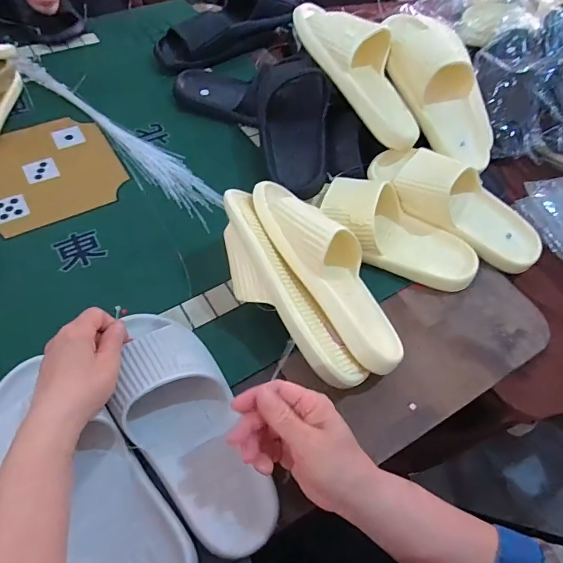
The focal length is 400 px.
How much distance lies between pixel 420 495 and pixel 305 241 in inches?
9.74

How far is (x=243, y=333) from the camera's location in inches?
18.55

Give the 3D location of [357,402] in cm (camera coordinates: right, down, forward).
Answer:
(8.1, 13.0, 42.8)

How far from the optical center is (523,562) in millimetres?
283

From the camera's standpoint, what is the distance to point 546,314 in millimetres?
515

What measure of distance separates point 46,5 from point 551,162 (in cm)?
96.1

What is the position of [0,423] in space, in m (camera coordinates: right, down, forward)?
(-0.266, 0.134, 0.373)

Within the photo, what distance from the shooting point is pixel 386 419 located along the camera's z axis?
42.4 cm

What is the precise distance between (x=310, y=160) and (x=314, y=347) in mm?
283

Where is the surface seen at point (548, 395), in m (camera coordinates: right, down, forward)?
(0.310, 0.133, 0.468)

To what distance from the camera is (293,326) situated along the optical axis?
409mm

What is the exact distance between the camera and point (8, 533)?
236 mm

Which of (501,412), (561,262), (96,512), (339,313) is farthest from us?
(561,262)

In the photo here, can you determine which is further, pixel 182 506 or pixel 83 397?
pixel 182 506

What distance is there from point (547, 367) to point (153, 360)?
17.79 inches

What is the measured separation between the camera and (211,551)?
1.099 ft

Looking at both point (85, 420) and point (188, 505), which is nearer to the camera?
point (85, 420)

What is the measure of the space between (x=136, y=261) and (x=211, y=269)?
0.341 feet

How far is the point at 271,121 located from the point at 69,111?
380mm

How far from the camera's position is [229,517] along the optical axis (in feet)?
1.138

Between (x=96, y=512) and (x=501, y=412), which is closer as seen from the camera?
(x=96, y=512)

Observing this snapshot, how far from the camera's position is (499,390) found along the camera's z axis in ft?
1.509

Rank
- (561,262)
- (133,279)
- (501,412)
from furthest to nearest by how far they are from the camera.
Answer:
(561,262), (133,279), (501,412)
